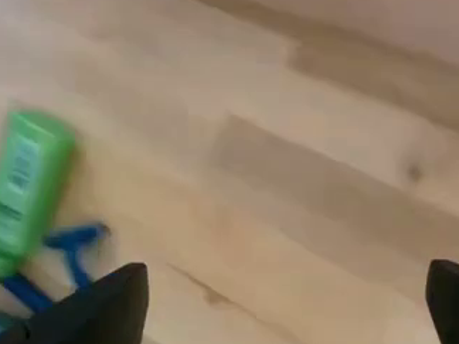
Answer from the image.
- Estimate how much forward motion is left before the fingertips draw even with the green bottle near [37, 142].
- Estimated 5.7 inches.
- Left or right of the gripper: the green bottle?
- From what I can see, left.
